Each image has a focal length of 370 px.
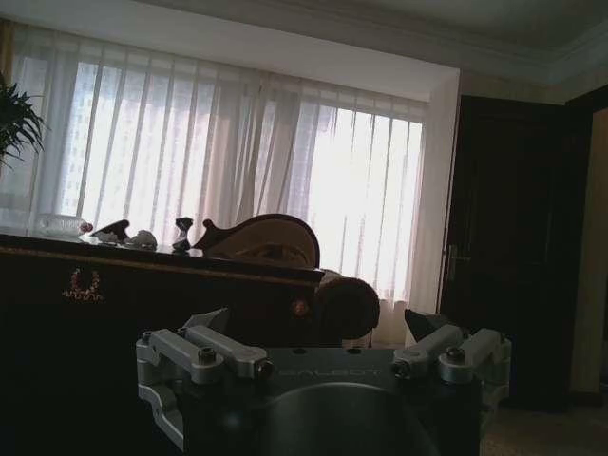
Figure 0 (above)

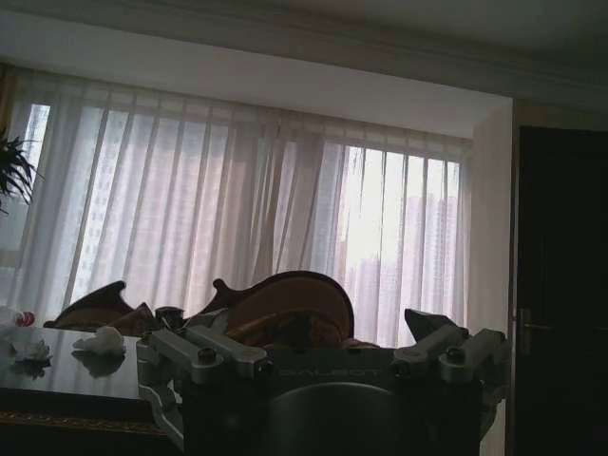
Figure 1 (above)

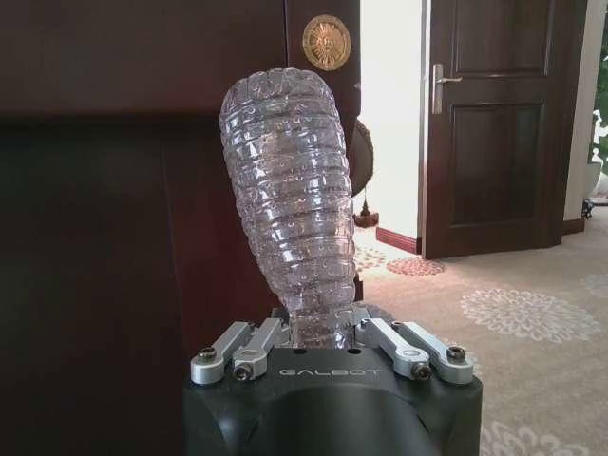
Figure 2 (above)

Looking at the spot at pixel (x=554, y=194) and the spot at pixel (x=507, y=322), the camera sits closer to the spot at pixel (x=507, y=322).
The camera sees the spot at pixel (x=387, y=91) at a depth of 2.17 metres.
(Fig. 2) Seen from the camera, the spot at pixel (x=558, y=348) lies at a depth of 1.11 metres.
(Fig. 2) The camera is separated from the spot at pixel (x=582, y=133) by 2.16 metres.
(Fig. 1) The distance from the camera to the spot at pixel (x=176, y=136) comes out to 2.80 metres.
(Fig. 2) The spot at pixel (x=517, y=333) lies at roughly 1.20 metres from the camera.
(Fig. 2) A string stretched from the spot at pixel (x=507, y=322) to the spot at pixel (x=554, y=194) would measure 1.16 metres.
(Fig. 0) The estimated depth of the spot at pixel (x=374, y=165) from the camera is 3.38 metres.
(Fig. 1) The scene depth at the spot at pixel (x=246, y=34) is 2.03 metres.
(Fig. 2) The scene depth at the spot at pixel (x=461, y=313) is 1.36 metres.
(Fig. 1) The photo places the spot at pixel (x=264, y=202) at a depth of 2.82 metres.
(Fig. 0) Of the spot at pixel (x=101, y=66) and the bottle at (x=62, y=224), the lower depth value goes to the bottle at (x=62, y=224).
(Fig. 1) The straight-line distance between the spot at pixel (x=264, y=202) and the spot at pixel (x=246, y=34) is 1.18 metres.
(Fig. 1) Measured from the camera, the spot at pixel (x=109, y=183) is 2.70 metres away.
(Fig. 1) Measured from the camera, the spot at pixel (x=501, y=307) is 2.05 metres away.
